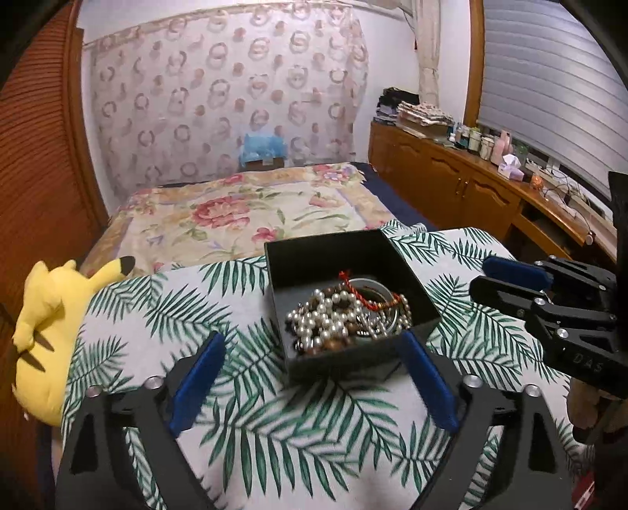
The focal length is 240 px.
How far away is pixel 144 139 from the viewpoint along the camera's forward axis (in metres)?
1.360

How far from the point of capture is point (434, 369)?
0.263 feet

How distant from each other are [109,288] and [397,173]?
6.392 ft

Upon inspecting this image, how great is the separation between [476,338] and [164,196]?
1.366 m

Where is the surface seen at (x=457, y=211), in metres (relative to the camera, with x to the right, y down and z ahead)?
(0.879, -0.341, 1.261)

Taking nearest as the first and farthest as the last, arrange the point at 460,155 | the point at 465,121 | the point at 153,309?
the point at 153,309 → the point at 460,155 → the point at 465,121

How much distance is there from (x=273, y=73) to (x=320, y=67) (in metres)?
0.377

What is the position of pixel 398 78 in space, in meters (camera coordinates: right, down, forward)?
(0.764, -1.709, 1.597)

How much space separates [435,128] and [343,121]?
79.6 centimetres

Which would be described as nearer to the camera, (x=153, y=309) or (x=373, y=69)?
(x=153, y=309)

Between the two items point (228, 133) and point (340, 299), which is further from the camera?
point (228, 133)

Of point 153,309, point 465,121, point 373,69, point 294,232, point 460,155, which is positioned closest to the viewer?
point 153,309

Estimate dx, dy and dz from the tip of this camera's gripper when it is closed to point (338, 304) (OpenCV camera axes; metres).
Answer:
(0.022, -0.002, 0.081)

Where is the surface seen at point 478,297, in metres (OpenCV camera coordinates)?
(0.105, 0.019, 0.127)

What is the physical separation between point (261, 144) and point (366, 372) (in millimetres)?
1927

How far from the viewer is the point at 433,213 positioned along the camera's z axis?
1.472 meters

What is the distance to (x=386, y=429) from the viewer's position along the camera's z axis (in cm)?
15.7

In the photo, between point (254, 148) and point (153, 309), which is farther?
point (254, 148)

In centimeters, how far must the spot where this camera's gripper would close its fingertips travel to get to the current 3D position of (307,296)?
12.8

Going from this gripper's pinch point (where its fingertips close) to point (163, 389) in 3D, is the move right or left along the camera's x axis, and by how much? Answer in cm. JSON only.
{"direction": "left", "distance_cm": 5.3}

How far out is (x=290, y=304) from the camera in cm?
24.9

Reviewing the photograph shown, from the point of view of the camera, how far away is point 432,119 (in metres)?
1.273

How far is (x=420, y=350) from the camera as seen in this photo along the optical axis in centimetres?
9.5

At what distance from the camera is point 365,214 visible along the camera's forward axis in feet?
3.204

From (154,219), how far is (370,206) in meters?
0.990

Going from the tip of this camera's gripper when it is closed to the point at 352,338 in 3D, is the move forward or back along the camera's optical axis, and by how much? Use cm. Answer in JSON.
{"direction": "forward", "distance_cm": 5.7}

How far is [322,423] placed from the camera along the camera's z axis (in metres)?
0.162
